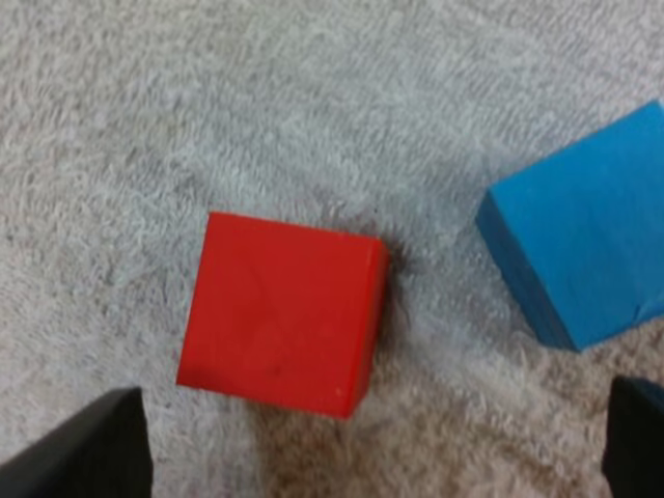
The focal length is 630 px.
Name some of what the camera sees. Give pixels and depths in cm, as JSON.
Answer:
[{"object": "red cube", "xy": [280, 311], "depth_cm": 14.3}, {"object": "blue cube", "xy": [581, 239], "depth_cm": 12.7}]

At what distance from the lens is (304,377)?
14.1 cm

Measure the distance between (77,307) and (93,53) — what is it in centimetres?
7.8

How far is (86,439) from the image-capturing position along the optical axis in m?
0.09

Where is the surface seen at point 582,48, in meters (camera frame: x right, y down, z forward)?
(0.069, -0.060, 0.180)

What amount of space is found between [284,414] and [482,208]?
80 millimetres

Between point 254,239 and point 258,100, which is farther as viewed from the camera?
point 258,100

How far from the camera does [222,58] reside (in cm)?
19.0

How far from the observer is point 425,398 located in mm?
173

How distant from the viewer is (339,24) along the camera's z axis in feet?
0.62

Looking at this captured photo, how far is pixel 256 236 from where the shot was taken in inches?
5.75

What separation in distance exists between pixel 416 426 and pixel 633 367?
5.9 centimetres

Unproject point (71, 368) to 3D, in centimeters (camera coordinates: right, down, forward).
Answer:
(-7.9, 3.2, 18.7)

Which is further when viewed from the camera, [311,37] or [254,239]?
[311,37]

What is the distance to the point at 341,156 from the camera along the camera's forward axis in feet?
0.60

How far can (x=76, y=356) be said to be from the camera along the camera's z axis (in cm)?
18.7

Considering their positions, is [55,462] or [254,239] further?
[254,239]

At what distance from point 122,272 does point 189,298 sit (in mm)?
22
